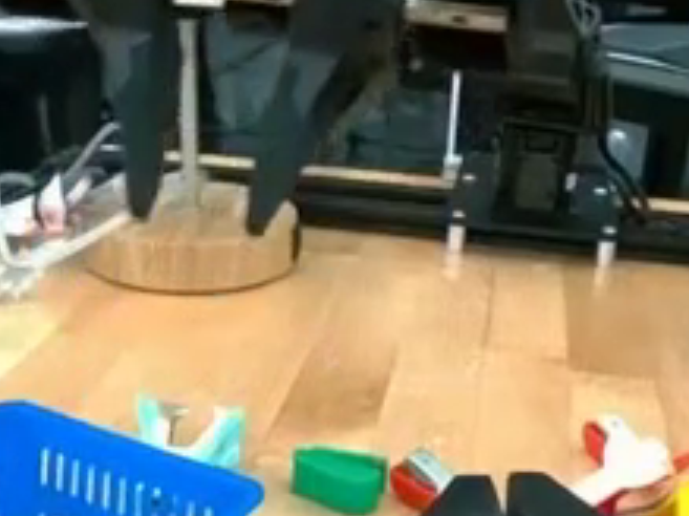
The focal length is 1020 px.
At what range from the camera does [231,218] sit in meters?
0.67

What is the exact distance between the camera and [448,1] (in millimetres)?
322

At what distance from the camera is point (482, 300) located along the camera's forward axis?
2.162 feet

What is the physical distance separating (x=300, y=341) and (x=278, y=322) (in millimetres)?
33

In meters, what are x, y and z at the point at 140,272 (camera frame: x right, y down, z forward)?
(-0.125, 0.010, 0.635)

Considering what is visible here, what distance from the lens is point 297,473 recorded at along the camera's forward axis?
1.402 ft

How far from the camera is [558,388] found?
54.2cm

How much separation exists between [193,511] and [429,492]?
11.8 centimetres

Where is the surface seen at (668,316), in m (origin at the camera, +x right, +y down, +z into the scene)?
(0.210, 0.038, 0.647)

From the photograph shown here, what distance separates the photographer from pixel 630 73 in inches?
48.70

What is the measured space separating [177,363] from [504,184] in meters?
0.33

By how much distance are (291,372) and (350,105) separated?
242 millimetres

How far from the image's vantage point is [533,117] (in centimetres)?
72.6

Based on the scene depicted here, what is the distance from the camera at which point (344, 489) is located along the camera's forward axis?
416 mm

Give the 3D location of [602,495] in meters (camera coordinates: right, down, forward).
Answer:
(0.101, 0.093, 0.386)

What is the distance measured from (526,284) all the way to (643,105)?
611 millimetres

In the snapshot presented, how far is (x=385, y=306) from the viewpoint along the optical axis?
63.8 centimetres
